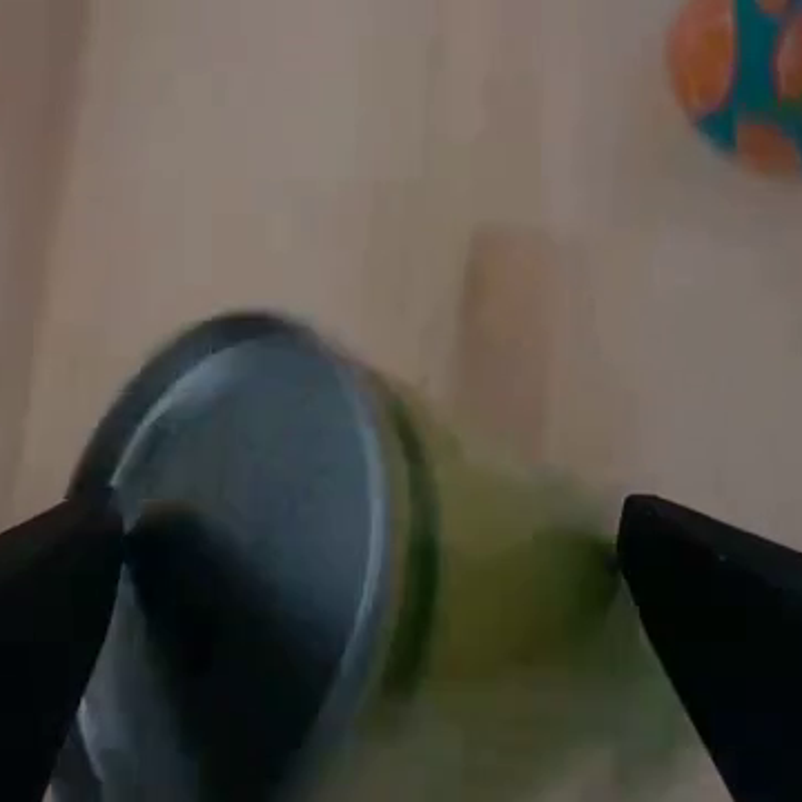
Operator: how far r the fingers from the can at (370, 582)
Robot: The fingertips are 19mm from the can at (370, 582).
